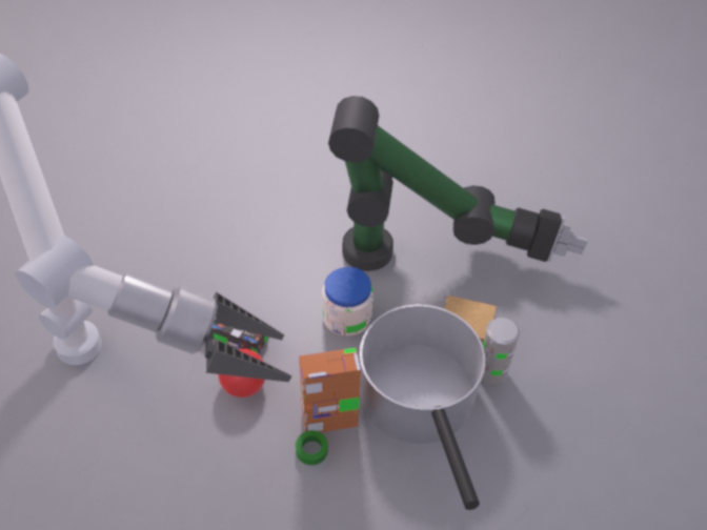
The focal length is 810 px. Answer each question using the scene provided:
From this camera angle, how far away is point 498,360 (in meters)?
1.330

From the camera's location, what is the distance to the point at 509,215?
4.852ft

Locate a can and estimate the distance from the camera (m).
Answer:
[499,349], 1.307 m

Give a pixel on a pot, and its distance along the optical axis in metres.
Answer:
[423, 376], 1.400 metres

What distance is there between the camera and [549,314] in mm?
1495

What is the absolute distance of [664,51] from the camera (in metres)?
2.028

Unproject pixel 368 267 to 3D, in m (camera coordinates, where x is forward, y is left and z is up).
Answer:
(1.540, -0.029, -0.005)

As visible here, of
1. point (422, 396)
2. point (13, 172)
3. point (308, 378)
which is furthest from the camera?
point (422, 396)

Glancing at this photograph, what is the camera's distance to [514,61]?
198.8 centimetres

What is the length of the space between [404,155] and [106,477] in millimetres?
710

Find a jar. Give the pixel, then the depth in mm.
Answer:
[347,301], 1384 mm

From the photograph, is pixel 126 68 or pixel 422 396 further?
pixel 126 68

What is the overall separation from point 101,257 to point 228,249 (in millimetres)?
243

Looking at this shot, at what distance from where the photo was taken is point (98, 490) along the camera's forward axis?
126.1 cm

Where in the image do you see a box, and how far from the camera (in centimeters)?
(329, 389), 123.3 centimeters

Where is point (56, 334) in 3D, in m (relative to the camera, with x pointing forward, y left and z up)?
(1.349, 0.493, -0.116)

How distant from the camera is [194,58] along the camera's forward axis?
1970 mm

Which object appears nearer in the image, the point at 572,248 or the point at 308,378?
the point at 308,378

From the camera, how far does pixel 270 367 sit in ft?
3.136

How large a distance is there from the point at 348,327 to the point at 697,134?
96.6cm

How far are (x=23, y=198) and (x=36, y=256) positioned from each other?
0.225ft
